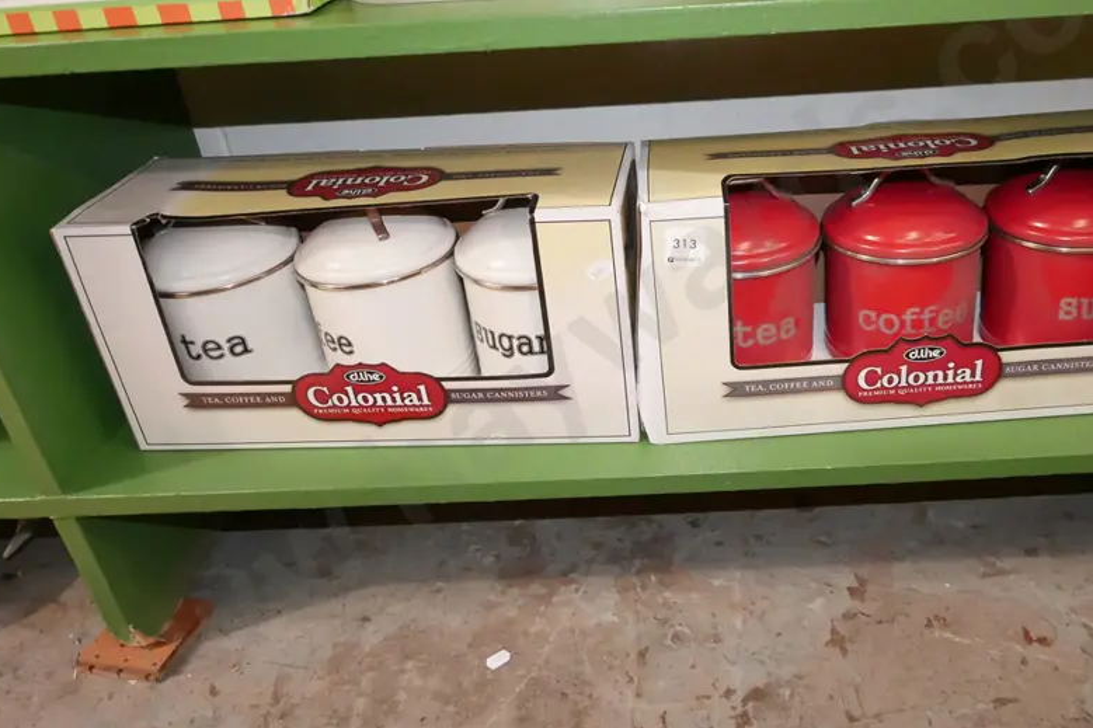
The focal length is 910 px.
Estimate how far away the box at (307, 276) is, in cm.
65.6
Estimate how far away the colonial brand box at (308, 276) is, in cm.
65.6
